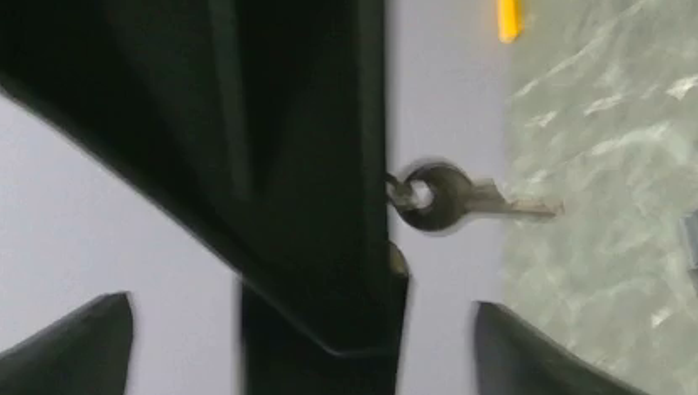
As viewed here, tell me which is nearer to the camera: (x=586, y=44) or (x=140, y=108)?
(x=140, y=108)

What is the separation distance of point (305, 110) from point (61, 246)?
0.661 meters

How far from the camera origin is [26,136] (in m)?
0.704

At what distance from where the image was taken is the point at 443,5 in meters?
0.828

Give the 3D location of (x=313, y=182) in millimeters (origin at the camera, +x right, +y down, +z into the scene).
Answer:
(-6, -2, 120)

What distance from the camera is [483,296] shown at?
2.730 ft

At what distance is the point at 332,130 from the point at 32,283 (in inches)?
26.34

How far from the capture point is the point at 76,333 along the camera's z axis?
4.52 inches

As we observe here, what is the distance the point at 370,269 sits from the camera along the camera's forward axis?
4.96 inches

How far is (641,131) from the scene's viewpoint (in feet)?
1.978

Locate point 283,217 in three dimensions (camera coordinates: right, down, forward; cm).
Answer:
(-1.1, 0.3, 12.2)

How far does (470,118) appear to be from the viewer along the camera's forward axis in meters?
0.833

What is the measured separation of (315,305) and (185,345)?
65.4 centimetres

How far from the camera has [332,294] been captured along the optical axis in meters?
0.127

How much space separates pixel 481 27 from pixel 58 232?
51.1 centimetres

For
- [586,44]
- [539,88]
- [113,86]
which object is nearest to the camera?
[113,86]

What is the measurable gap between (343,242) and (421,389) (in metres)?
0.724

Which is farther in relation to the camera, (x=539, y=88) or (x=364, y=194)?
(x=539, y=88)

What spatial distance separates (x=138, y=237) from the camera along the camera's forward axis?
733 mm

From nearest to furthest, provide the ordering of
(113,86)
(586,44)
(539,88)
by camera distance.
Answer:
1. (113,86)
2. (586,44)
3. (539,88)

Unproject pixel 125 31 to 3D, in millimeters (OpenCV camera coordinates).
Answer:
(-33, -25, 108)

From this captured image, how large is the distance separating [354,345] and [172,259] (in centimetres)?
64.1

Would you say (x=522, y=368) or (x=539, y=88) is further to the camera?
(x=539, y=88)
